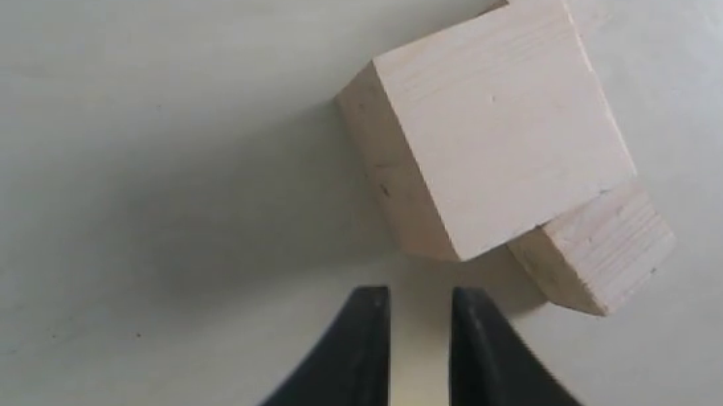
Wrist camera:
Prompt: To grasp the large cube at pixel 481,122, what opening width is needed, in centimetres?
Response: 10.1 cm

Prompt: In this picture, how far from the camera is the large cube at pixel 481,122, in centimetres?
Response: 23.1 cm

